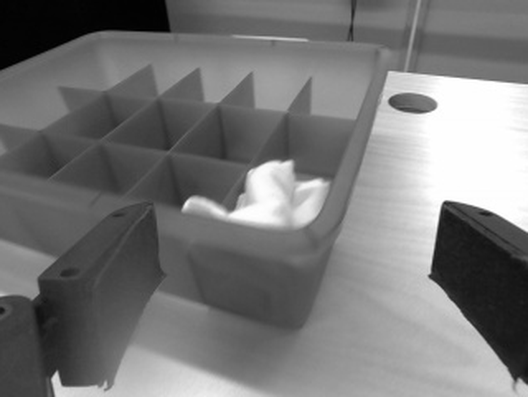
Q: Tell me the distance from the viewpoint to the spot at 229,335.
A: It's 187 mm away.
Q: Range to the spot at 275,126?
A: The depth is 282 mm.
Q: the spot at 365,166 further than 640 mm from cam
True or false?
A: false
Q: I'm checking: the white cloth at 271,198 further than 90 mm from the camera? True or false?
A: true
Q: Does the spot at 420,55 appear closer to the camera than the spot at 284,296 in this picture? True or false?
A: false
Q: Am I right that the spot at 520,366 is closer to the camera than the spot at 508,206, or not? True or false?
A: true
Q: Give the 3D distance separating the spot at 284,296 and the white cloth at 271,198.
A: Around 54 mm, point to point.
